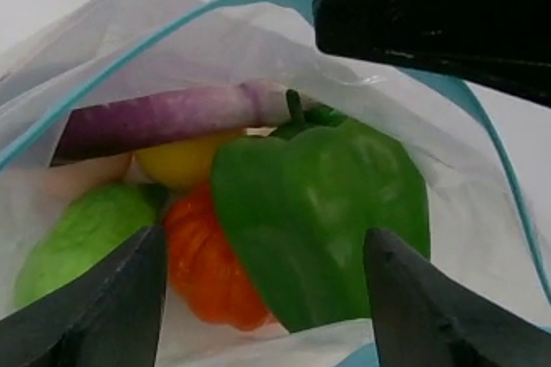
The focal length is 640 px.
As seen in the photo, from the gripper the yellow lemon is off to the left.
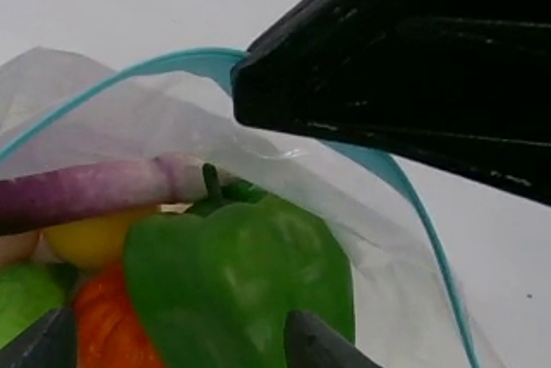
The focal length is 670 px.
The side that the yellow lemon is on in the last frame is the left.
